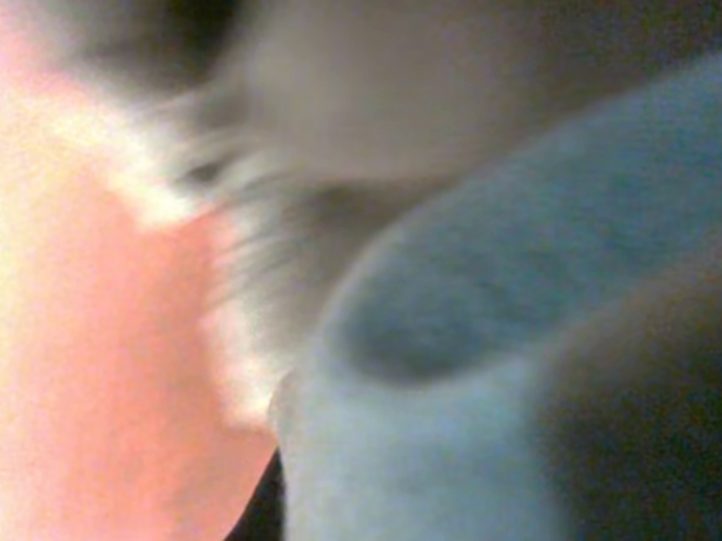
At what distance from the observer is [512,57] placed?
0.439 feet

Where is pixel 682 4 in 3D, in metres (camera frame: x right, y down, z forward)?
(0.068, -0.057, 0.119)

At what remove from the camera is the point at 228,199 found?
6.77 inches

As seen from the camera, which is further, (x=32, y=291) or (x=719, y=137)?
(x=32, y=291)

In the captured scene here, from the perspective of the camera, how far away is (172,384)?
18.2 centimetres

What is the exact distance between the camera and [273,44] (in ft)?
0.538

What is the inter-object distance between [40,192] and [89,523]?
0.133 meters

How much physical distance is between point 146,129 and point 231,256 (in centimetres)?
5.8

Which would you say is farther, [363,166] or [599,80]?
[363,166]

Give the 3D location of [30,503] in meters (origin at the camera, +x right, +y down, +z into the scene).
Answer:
(-0.138, 0.097, 0.216)

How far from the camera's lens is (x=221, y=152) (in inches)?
6.82

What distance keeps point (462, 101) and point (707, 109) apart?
0.172 feet

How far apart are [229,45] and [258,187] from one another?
0.158ft

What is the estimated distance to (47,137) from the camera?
0.210m

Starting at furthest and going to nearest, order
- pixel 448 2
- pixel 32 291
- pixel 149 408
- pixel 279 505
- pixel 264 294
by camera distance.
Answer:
pixel 32 291 → pixel 149 408 → pixel 264 294 → pixel 448 2 → pixel 279 505

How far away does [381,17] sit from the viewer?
0.148 m

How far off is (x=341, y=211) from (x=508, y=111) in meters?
0.051

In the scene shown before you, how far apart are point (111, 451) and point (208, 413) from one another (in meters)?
0.051

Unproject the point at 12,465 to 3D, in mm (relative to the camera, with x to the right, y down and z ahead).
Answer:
(-149, 84, 221)

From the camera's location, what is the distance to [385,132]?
15.0 centimetres

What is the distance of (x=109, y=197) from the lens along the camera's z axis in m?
0.195

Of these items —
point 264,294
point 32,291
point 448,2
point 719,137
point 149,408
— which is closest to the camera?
point 719,137

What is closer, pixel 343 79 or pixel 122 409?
pixel 343 79
